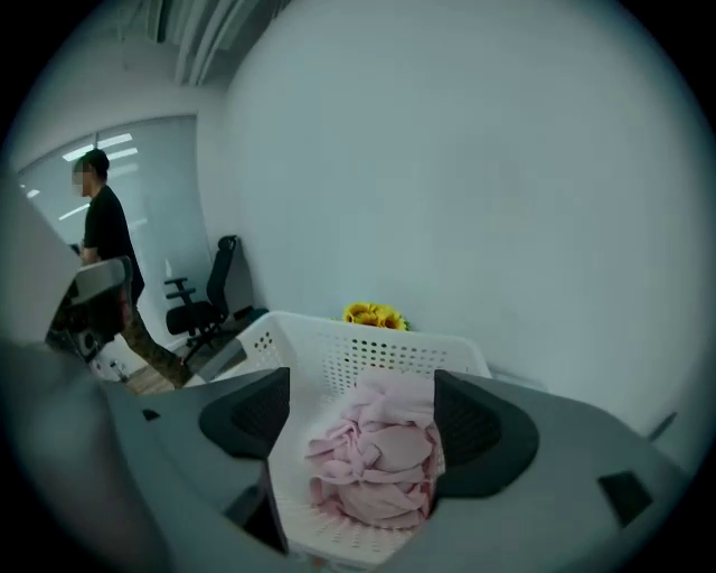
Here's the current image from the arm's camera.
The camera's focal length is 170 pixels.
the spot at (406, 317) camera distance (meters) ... 0.502
